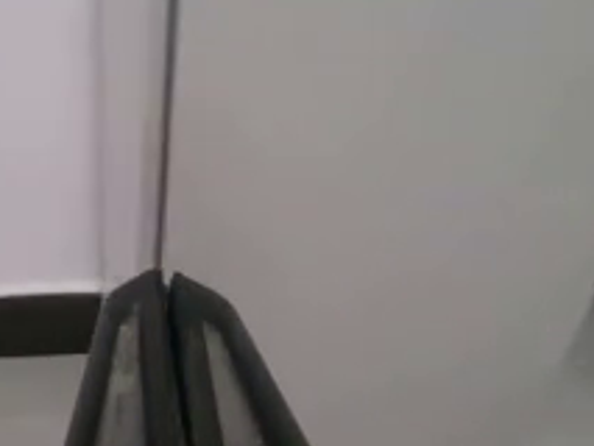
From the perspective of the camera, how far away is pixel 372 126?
0.373 meters

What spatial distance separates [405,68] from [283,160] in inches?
2.19

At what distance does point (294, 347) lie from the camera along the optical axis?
0.436 m

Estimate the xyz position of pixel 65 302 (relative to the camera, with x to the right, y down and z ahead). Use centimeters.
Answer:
(-17.5, 5.8, 66.6)

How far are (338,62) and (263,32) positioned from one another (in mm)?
33

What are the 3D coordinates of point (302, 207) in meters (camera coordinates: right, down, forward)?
(0.000, -0.006, 0.387)

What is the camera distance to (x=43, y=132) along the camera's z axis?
1.949ft

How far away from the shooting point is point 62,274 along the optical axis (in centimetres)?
66.1

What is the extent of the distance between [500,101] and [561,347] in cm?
15.8

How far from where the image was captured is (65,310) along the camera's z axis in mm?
670

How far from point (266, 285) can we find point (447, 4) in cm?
13.5

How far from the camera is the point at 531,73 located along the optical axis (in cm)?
38.0

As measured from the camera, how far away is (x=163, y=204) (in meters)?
0.368

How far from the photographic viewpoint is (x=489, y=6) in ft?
1.171

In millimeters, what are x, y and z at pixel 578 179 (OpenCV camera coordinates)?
(114, -16, 418)

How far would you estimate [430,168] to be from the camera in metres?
0.394
